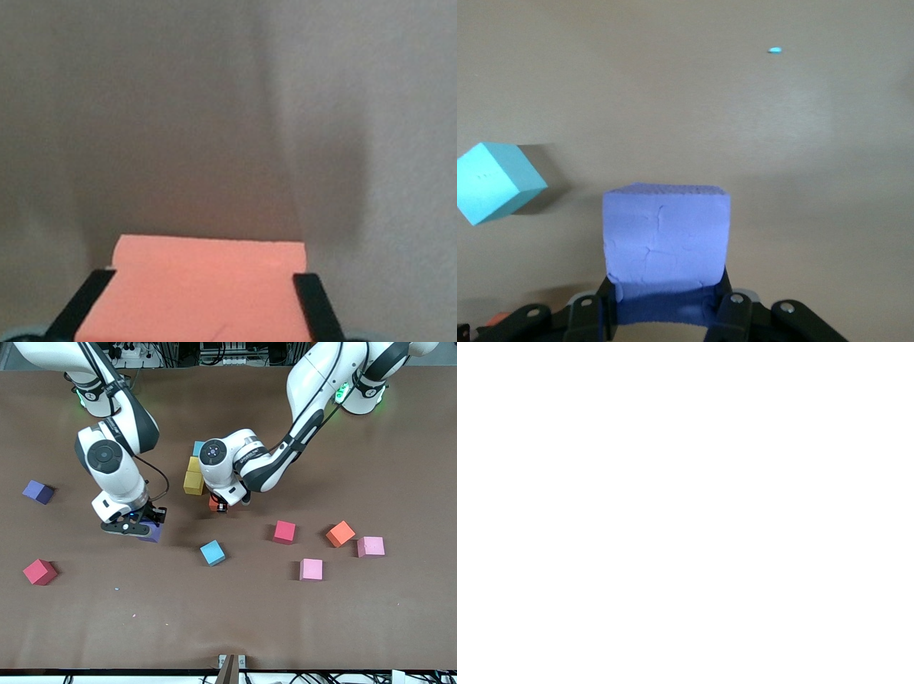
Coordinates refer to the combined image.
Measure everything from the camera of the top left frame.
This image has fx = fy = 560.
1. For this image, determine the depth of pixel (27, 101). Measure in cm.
17.9
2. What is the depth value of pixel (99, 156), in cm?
18.1
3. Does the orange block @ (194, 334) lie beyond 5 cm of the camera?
yes
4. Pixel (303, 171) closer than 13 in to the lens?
yes
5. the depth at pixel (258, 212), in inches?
7.2
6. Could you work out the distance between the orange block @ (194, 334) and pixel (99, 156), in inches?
3.0
